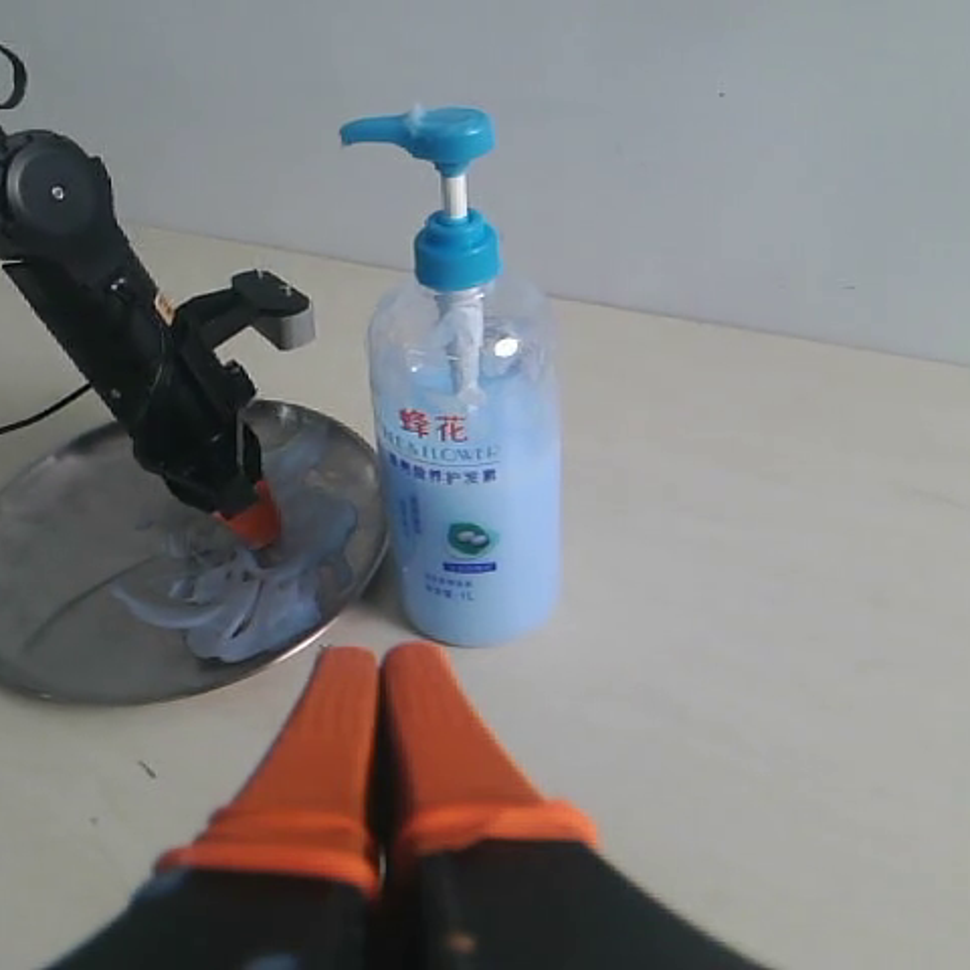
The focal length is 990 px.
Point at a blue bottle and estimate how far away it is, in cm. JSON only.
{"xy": [461, 338], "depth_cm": 41.7}
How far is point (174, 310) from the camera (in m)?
0.484
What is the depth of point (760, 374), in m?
0.665
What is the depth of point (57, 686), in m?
0.518
